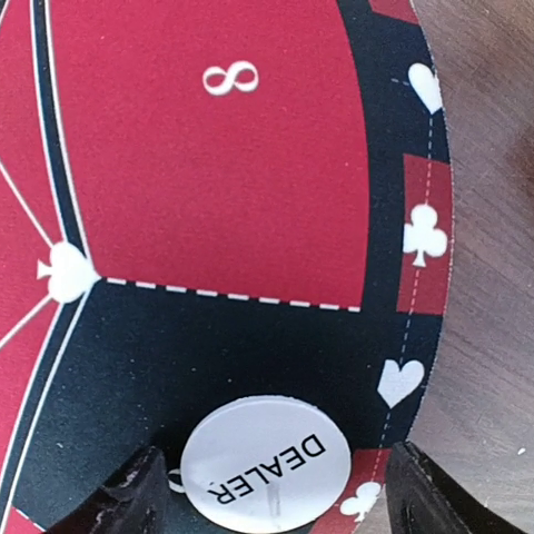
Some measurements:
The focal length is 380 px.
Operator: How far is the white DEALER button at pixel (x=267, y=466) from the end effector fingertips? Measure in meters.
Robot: 0.003 m
